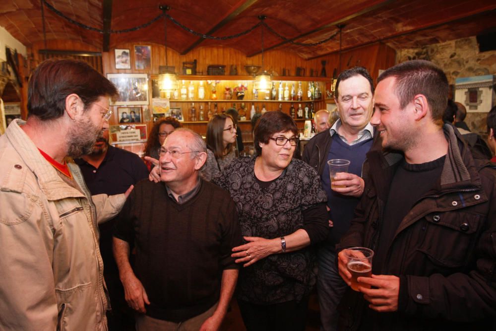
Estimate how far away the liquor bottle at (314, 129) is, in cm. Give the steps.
Opposite edges: (312, 120), (312, 137)
Real size: about 33.1 cm
Apparent size = 137 - 120 = 17 px
Focal length: about 310 px
Depth = focal length * real size / apparent size = 310 * 33.1 / 17 = 603.6 cm
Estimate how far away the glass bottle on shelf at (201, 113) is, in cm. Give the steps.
Opposite edges: (201, 104), (201, 121)
Real size: about 41.8 cm
Apparent size = 121 - 104 = 17 px
Depth = focal length * real size / apparent size = 310 * 41.8 / 17 = 762.2 cm
